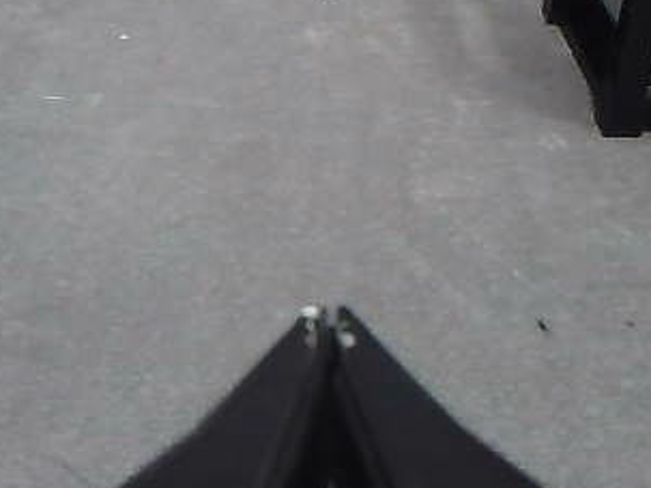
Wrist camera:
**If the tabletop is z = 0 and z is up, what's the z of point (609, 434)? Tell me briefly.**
Measured up from the tabletop, point (609, 434) is at 0 millimeters.

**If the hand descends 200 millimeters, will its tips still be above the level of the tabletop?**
No.

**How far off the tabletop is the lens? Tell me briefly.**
The camera is 213 millimeters above the tabletop.

